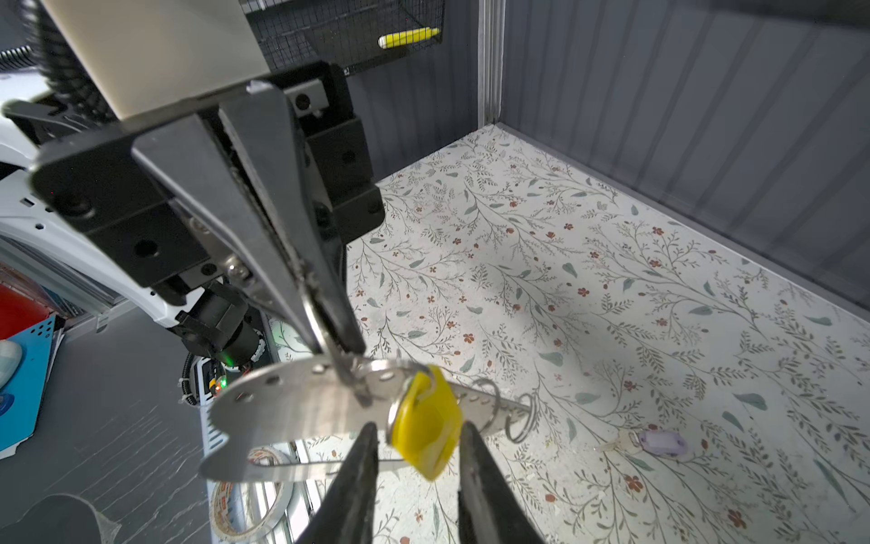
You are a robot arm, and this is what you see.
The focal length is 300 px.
Input: How far does the lilac key near (x=662, y=443) sit to either side of the jaws?
Output: Right: 27.9 cm.
Input: How far forward is the lilac key near (x=662, y=443), measured from the fingertips along where the gripper points?
Output: 17.2 cm.
